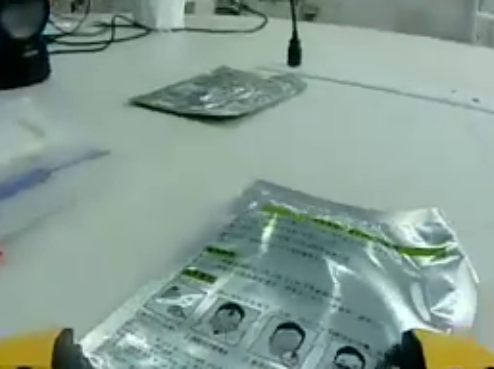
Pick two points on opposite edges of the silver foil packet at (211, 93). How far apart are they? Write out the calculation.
Actual size ≈ 14.7 cm
Edge pixels: (148, 93), (298, 93)
Size in pixels = 298 − 148 = 150 px
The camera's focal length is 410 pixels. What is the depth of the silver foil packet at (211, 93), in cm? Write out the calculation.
Depth = focal length × actual size / size in pixels = 410 × 14.7 / 150 = 40.2 cm
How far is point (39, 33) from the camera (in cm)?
43.9
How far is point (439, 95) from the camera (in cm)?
41.0
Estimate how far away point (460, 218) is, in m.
0.193
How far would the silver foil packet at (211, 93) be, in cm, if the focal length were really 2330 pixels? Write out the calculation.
Depth = focal length × actual size / size in pixels = 2330 × 14.7 / 150 = 228.3 cm
